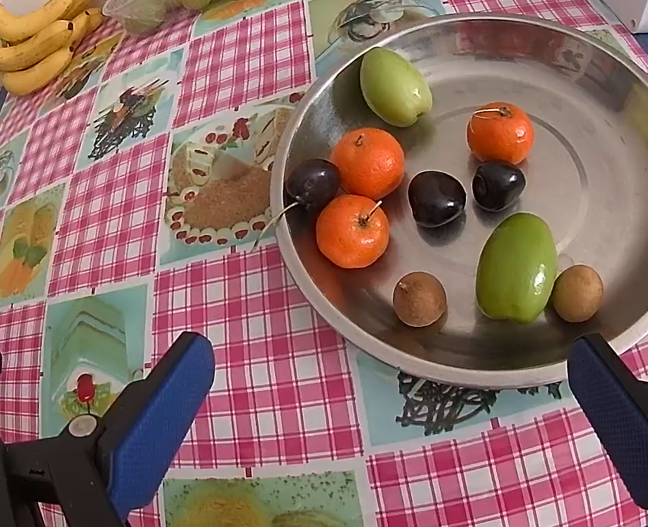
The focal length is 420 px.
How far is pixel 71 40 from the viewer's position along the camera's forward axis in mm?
439

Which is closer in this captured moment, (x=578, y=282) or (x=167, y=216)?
(x=578, y=282)

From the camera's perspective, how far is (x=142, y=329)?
0.25 metres

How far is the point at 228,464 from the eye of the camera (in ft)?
0.65

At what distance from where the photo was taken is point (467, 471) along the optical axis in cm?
16.2

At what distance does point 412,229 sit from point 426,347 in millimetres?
68

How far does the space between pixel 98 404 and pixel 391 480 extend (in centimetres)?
18.7

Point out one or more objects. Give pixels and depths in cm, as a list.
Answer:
- round steel tray [629, 74]: 17.8 cm

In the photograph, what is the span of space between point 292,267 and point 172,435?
0.12m

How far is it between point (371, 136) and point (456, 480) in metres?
0.17

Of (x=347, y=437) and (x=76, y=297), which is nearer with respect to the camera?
(x=347, y=437)

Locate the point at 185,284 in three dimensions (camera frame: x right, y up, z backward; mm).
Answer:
(-86, -14, -250)

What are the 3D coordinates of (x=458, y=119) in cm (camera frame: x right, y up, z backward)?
(8.1, 8.7, -23.6)

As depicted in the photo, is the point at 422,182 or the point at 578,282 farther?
the point at 422,182

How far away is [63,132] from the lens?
1.233ft

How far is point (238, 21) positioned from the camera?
35.0cm

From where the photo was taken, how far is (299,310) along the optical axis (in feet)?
0.72

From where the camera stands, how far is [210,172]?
0.28 meters
